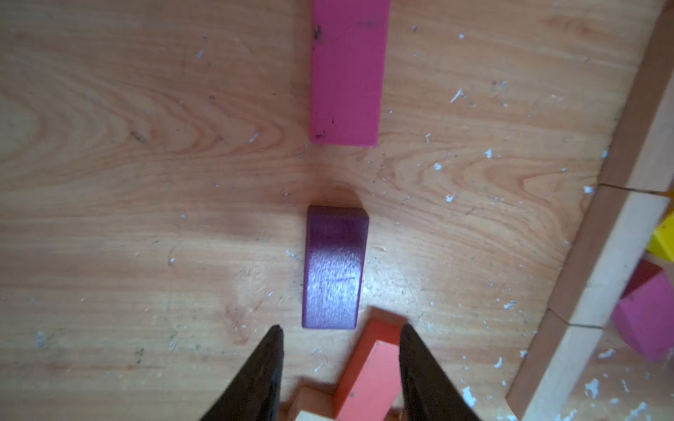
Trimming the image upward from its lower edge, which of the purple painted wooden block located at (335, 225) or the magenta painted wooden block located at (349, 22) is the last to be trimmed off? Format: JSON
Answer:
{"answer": "the magenta painted wooden block"}
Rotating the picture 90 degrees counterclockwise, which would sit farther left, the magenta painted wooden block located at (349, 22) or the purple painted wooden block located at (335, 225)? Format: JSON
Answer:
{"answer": "the magenta painted wooden block"}
